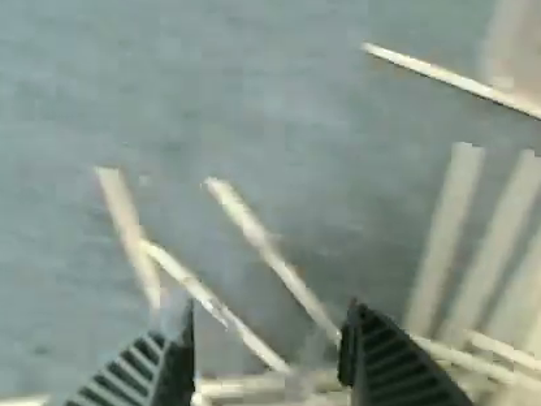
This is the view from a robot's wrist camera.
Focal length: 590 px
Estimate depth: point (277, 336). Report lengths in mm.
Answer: approximately 243 millimeters
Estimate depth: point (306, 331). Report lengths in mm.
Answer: approximately 245 millimeters
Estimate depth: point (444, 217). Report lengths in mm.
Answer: approximately 269 millimeters
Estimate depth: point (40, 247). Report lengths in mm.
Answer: approximately 238 millimeters
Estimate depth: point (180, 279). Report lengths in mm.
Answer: approximately 241 millimeters
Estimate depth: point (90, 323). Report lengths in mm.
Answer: approximately 232 millimeters
